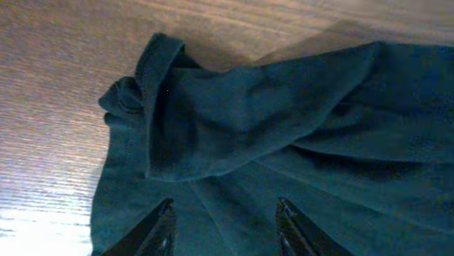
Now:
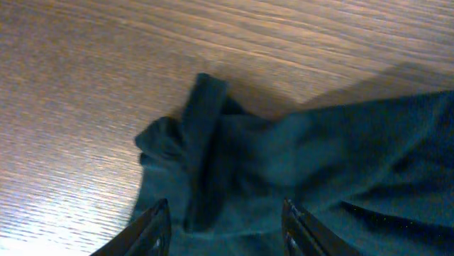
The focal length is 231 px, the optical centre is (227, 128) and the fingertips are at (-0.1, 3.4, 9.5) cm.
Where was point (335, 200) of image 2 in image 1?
[283, 143]
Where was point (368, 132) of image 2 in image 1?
[311, 81]
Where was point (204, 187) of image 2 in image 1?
[163, 133]
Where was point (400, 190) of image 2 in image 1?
[339, 132]
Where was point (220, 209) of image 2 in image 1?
[180, 154]
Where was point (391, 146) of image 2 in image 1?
[330, 92]
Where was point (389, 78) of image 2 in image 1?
[330, 35]
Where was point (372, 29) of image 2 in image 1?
out of view
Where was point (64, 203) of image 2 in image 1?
[35, 168]
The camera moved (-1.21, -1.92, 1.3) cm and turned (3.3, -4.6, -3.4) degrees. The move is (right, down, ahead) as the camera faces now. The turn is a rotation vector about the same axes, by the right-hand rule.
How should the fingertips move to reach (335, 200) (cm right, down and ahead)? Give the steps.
Same point in image 1: (283, 143)
Lens distortion: small
Corrected for the turn = (283, 143) rotated by (-3.3, 4.6, 3.4) degrees = (302, 161)
Disparity in y = 161 - 200 = -39 px
Pixels from centre = 161 - 128 = 33 px
Depth = (focal length * move down - pixels from centre * move ahead) / disparity = (231 * (-1.92) - 33 * 1.3) / (-39) = (-443.52 - 42.9) / (-39) = -486.42 / (-39) = 12.5 cm
Right of the camera = (x - centre x) * depth / focal length = (335 - 227) * 12.5 / 231 = 5.8 cm
Down from the camera = (y - centre y) * depth / focal length = (200 - 128) * 12.5 / 231 = 3.9 cm
From the fingertips = (right, down, depth) - fingertips = (5.8, 3.9, 12.5) - (-0.1, 3.4, 9.5) = (5.9, 0.5, 3.0) cm
Between the fingers? no
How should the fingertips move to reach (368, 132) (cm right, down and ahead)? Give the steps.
Same point in image 1: (311, 81)
Lens distortion: small
Corrected for the turn = (311, 81) rotated by (-3.3, 4.6, 3.4) degrees = (334, 99)
Disparity in x = 334 - 368 = -34 px
Pixels from centre = 334 - 227 = 107 px
Depth = (focal length * move right - pixels from centre * move ahead) / disparity = (231 * (-1.21) - 107 * 1.3) / (-34) = (-279.51 - 139.1) / (-34) = -418.61 / (-34) = 12.3 cm
Right of the camera = (x - centre x) * depth / focal length = (368 - 227) * 12.3 / 231 = 7.5 cm
Down from the camera = (y - centre y) * depth / focal length = (132 - 128) * 12.3 / 231 = 0.2 cm
From the fingertips = (right, down, depth) - fingertips = (7.5, 0.2, 12.3) - (-0.1, 3.4, 9.5) = (7.6, -3.2, 2.8) cm
Between the fingers? no
